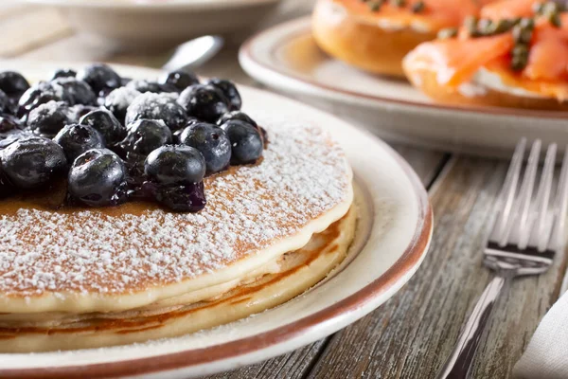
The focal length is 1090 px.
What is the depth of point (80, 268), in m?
0.229
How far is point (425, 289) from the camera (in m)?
0.291
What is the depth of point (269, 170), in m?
0.273
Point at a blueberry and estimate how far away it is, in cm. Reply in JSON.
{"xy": [157, 110], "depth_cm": 26.8}
